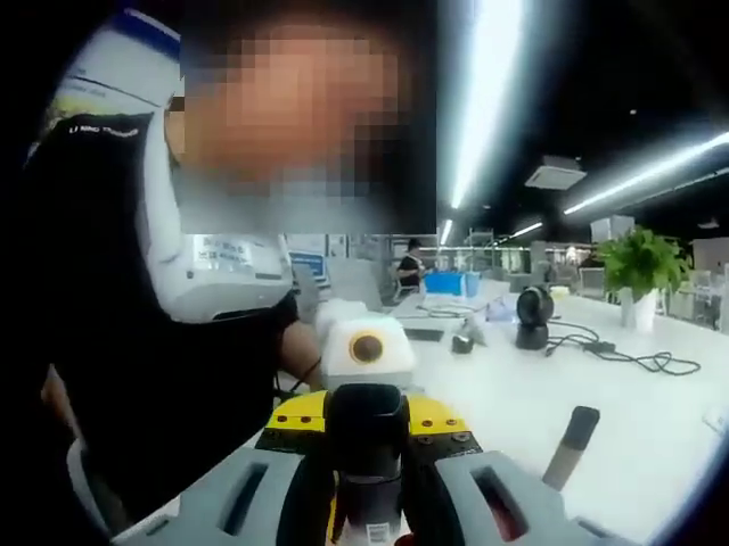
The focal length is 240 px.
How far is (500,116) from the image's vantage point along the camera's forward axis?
2.147m

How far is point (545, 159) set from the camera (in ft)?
9.059

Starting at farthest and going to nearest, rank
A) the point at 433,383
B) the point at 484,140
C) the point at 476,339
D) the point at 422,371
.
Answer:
the point at 484,140
the point at 476,339
the point at 422,371
the point at 433,383

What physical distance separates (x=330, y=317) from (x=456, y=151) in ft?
12.354

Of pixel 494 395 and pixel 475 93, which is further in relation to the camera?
pixel 475 93

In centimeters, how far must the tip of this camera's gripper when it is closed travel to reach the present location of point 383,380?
7.0

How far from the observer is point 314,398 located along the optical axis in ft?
0.310

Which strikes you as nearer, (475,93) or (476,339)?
(476,339)

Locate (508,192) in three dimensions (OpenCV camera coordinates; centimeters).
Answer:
(270.1, -185.9, 417.3)

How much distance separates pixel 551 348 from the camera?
42.2cm

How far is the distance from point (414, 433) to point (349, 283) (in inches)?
55.51

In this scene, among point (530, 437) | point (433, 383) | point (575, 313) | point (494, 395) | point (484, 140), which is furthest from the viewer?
point (484, 140)

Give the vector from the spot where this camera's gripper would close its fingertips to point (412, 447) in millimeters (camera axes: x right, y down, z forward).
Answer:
(0, -2, -63)

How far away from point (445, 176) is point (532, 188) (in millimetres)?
1805

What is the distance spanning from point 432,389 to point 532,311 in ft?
1.015

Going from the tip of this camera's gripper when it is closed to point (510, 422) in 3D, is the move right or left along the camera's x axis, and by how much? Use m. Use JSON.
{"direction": "right", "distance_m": 0.152}

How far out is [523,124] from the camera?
216.6 cm

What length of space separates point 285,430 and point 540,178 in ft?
15.307

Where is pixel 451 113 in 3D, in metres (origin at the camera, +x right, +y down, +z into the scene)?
(0.897, -2.037, 2.261)

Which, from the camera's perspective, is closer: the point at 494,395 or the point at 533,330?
the point at 494,395

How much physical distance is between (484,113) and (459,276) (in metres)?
2.225

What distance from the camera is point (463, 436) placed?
0.221 feet

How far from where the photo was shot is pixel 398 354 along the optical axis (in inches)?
7.68

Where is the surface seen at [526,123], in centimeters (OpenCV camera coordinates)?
(190.7, -203.7, 211.7)

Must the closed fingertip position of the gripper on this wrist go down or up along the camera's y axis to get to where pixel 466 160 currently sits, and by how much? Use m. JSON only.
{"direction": "up", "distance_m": 2.015}

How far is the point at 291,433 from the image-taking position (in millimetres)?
68

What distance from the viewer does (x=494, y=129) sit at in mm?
2435
